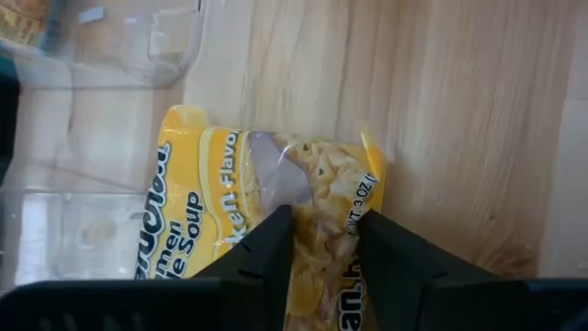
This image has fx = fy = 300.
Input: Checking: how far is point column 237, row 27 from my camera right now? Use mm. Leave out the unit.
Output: 129
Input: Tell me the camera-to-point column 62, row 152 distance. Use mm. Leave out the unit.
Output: 203
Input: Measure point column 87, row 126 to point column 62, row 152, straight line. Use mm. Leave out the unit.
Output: 36
